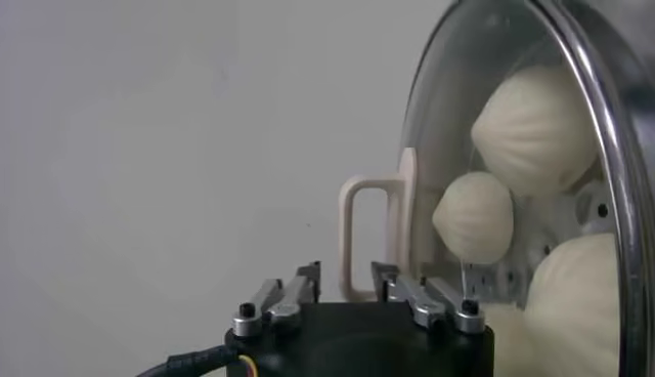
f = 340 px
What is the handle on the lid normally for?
Lifting the lid
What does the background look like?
A plain, light grey surface
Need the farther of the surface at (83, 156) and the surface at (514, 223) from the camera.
the surface at (83, 156)
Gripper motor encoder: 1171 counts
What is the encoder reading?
1171 counts
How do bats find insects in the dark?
Many bats use echolocation, making high-pitched calls and listening for the echoes.
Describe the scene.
A robot gripper is positioned near the pale handle of a clear lid with a shiny metal rim. Several pale, pleated buns can be seen through the lid. The background to the left is plain grey.
